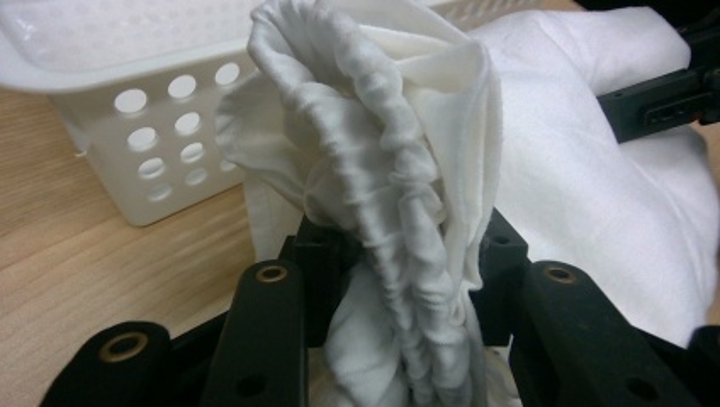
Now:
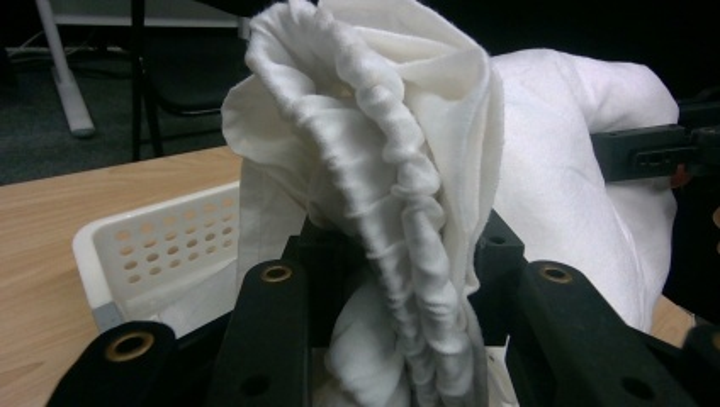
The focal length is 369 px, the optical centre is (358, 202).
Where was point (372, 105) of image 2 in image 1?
moved
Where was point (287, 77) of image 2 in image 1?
moved
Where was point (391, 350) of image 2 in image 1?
moved
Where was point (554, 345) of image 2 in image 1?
on the gripper
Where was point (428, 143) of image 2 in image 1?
moved
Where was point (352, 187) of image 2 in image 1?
moved
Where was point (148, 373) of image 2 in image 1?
on the gripper
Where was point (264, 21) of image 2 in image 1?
moved
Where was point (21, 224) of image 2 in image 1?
out of view
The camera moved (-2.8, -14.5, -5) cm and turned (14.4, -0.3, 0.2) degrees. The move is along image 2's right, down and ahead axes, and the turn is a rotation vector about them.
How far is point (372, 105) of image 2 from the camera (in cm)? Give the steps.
Same point in image 1: it moved, so can't triangulate
Estimated depth ~ 6.8 cm
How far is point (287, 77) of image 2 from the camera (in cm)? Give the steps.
Same point in image 1: it moved, so can't triangulate
Estimated depth ~ 8.0 cm
